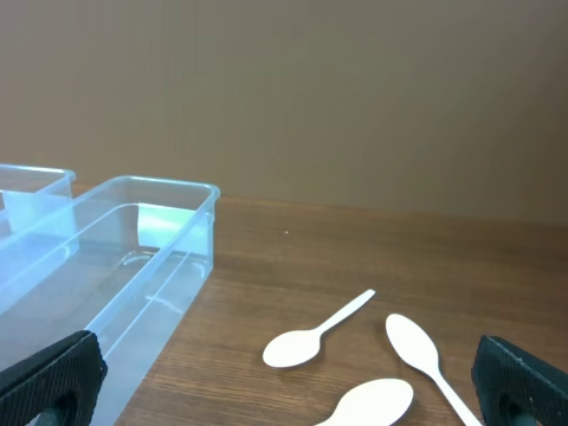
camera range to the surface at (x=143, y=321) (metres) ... 0.29
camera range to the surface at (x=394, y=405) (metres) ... 0.29
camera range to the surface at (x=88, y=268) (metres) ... 0.43
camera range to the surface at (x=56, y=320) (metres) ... 0.37
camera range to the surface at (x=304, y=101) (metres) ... 0.57
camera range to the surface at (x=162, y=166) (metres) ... 0.65
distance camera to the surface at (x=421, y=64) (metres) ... 0.53
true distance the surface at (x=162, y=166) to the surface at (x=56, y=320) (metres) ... 0.33
